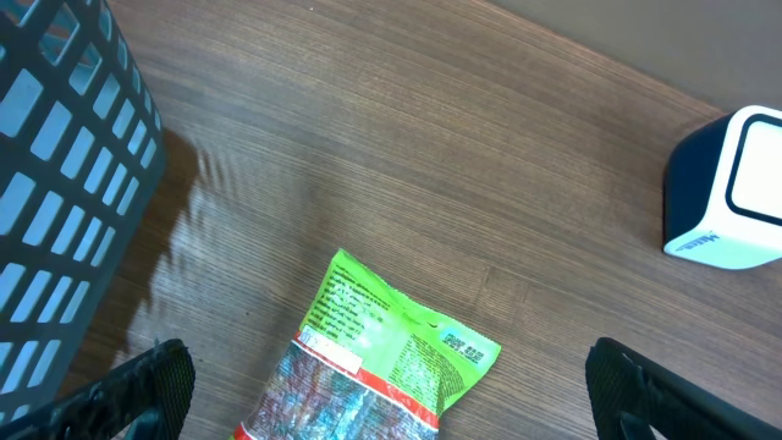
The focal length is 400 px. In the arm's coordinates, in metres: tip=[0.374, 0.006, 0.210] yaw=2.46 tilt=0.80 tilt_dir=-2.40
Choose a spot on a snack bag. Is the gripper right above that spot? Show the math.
Snack bag: at (380, 366)
Going straight down, the gripper lands at: (349, 359)
Error right in the picture ≈ 0.021 m
Error up in the picture ≈ -0.004 m
Picture right, in the arm's axes = (cos(yaw), sin(yaw)) = (cos(2.46), sin(2.46)) = (-0.777, 0.630)
Picture up, in the arm's axes = (-sin(yaw), cos(yaw)) = (-0.630, -0.777)
Move = error right × picture right + error up × picture up = 0.021 × (-0.777, 0.630) + (-0.004) × (-0.630, -0.777) = (-0.014, 0.016) m
Goal = tip + move = (0.374, 0.006) + (-0.014, 0.016) = (0.360, 0.022) m
Length of the move = √((-0.014)² + 0.016²) = 0.021 m
Lined up (within 0.02 m)? 0.021 ≥ 0.02, so no
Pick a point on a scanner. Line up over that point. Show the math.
Scanner: at (727, 190)
Going straight down, the gripper lands at: (349, 359)
Error right in the picture ≈ 0.302 m
Error up in the picture ≈ 0.133 m
Picture right, in the arm's axes = (cos(yaw), sin(yaw)) = (cos(2.46), sin(2.46)) = (-0.777, 0.630)
Picture up, in the arm's axes = (-sin(yaw), cos(yaw)) = (-0.630, -0.777)
Move = error right × picture right + error up × picture up = 0.302 × (-0.777, 0.630) + 0.133 × (-0.630, -0.777) = (-0.318, 0.087) m
Goal = tip + move = (0.374, 0.006) + (-0.318, 0.087) = (0.056, 0.093) m
Length of the move = √((-0.318)² + 0.087²) = 0.330 m
Lined up to begin with (within 0.02 m)? 0.330 ≥ 0.02, so no
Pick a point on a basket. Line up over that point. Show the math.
Basket: at (61, 183)
Going straight down, the gripper lands at: (349, 359)
Error right in the picture ≈ -0.151 m
Error up in the picture ≈ 0.081 m
Picture right, in the arm's axes = (cos(yaw), sin(yaw)) = (cos(2.46), sin(2.46)) = (-0.777, 0.630)
Picture up, in the arm's axes = (-sin(yaw), cos(yaw)) = (-0.630, -0.777)
Move = error right × picture right + error up × picture up = -0.151 × (-0.777, 0.630) + 0.081 × (-0.630, -0.777) = (0.066, -0.158) m
Goal = tip + move = (0.374, 0.006) + (0.066, -0.158) = (0.440, -0.152) m
Length of the move = √(0.066² + (-0.158)²) = 0.171 m
Lined up to begin with (within 0.02 m)? 0.171 ≥ 0.02, so no
